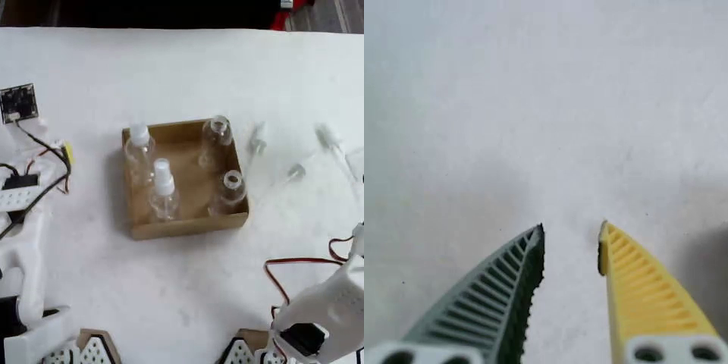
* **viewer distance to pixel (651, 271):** 11 cm.
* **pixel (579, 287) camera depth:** 18 cm.
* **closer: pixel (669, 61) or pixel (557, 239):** Pixel (557, 239).
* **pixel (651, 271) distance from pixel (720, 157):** 13 cm.
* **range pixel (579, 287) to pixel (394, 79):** 17 cm.
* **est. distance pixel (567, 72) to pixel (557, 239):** 11 cm.
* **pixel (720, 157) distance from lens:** 20 cm.
